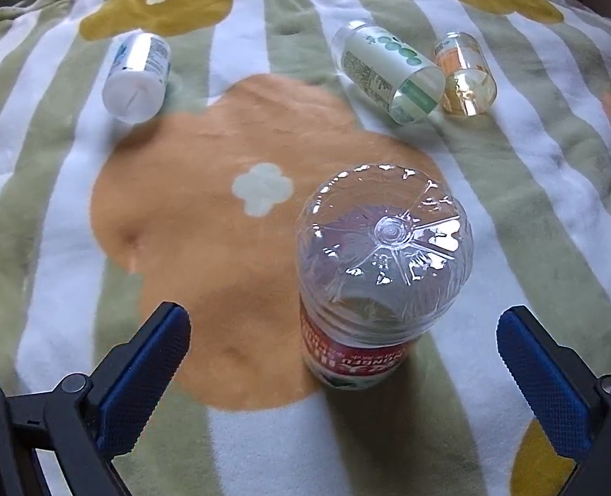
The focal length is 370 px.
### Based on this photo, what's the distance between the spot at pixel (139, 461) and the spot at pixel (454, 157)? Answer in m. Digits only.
0.322

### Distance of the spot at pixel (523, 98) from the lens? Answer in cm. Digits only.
34.4

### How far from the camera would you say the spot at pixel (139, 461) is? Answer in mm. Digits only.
168

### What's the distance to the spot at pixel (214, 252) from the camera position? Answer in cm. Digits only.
23.9

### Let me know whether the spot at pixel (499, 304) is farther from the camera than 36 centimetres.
no

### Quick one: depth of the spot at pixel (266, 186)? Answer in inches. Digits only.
10.5

